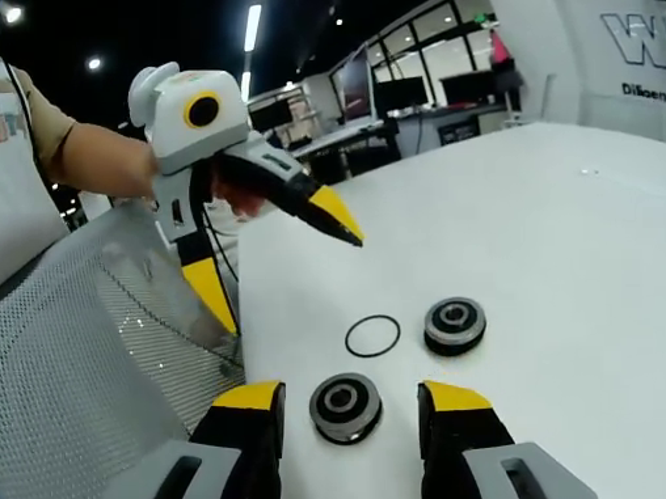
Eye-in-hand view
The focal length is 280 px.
* **the point at <393, 81> camera distance:** 214.9 cm
* **the point at <188, 220> range from camera:** 16.4 cm
* **depth reading for the point at <277, 278>:** 33.3 cm
* **the point at <275, 186> depth estimate:** 19.6 cm
